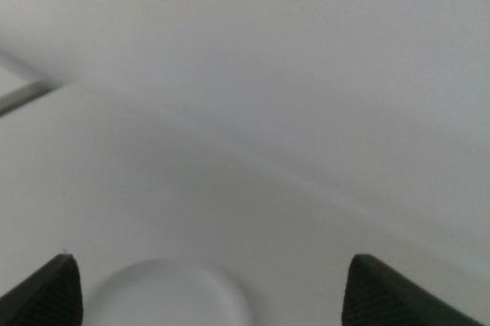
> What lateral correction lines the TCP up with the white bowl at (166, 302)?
left: 0.036 m
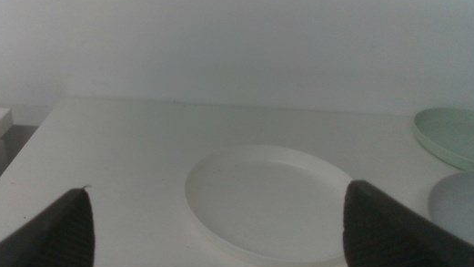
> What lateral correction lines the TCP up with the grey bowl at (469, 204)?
right: 0.287 m
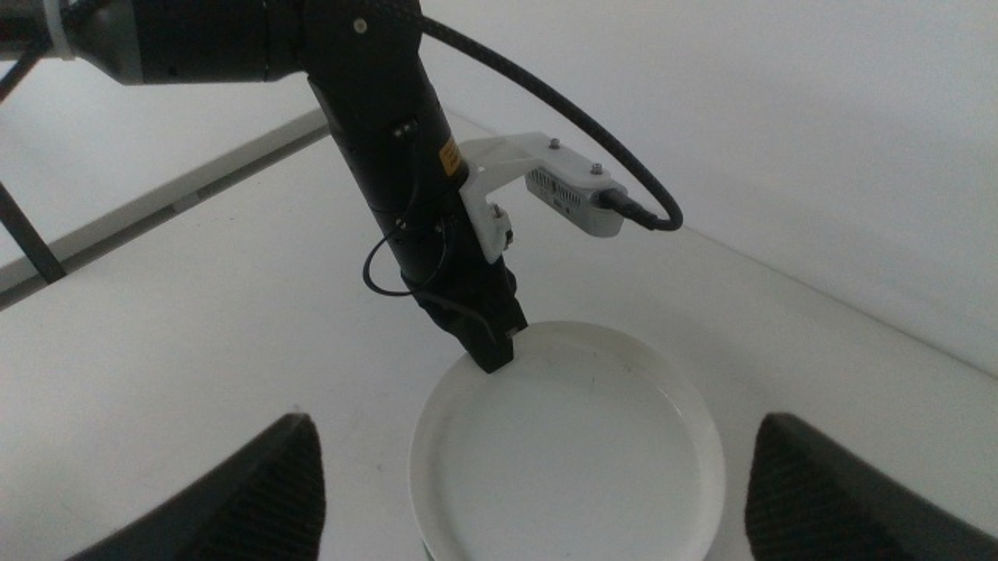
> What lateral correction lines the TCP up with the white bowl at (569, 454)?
right: 0.042 m
